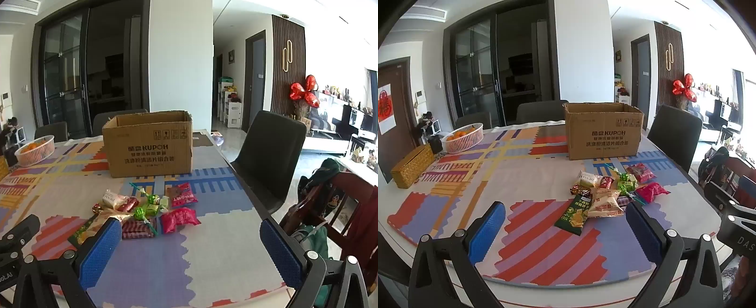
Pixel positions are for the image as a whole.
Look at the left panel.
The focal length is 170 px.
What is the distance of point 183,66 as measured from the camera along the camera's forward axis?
1416 millimetres

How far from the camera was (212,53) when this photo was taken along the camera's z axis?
1.379 m

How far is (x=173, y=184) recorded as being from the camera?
1.381 feet

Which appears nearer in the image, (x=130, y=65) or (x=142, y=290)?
(x=142, y=290)

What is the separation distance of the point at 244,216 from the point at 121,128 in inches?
13.49

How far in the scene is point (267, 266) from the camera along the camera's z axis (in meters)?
0.198

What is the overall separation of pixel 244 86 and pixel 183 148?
3509 mm

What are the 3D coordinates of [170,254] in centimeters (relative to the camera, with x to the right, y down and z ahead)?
(-3.0, 15.9, 23.3)

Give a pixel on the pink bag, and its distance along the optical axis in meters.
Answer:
[179, 219], 0.277 meters

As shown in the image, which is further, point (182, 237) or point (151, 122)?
point (151, 122)

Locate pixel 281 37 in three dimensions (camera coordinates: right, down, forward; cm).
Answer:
(141.2, -186.6, 185.6)

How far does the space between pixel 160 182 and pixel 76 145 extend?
617 mm

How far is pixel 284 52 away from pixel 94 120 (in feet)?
8.714

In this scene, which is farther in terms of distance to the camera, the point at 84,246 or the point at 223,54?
the point at 223,54

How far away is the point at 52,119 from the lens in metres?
1.576

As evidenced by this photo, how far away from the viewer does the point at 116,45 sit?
9.177ft

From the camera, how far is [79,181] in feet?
1.398

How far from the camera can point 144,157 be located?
42.6 centimetres
